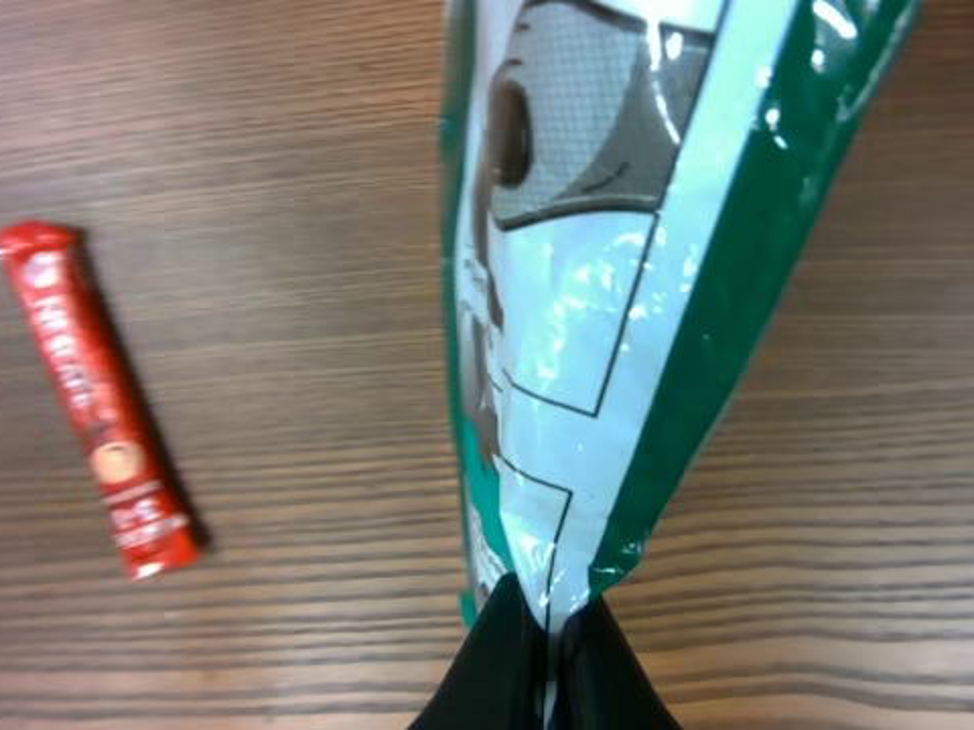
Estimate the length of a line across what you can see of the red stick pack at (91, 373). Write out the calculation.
Physical span ~ 15.3 cm
Opposite edges: (28, 221), (172, 566)
Span in the image = sqrt((172 - 28)**2 + (566 - 221)**2) = 374 px
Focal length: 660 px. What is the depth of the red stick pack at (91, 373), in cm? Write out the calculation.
Distance from the camera = focal length * physical span / span in the image = 660 * 15.3 / 374 = 27.0 cm
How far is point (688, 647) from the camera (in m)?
0.270
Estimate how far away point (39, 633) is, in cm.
29.3
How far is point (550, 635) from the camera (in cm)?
8.0
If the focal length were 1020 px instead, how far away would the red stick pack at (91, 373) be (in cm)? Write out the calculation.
Distance from the camera = focal length * physical span / span in the image = 1020 * 15.3 / 374 = 41.7 cm
